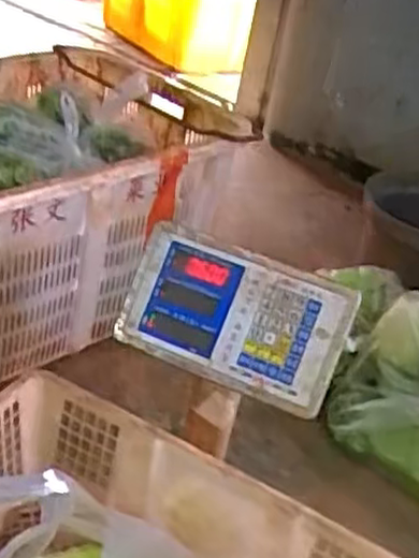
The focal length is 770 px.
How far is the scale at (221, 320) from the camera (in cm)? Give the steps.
Edge pixels: (133, 278), (339, 359)
Actual span ≈ 25.1 cm
Span in pixels = √((339 − 133)² + (359 − 278)²) = 221 px
Depth = focal length × actual span / span in pixels = 770 × 25.1 / 221 = 87.5 cm
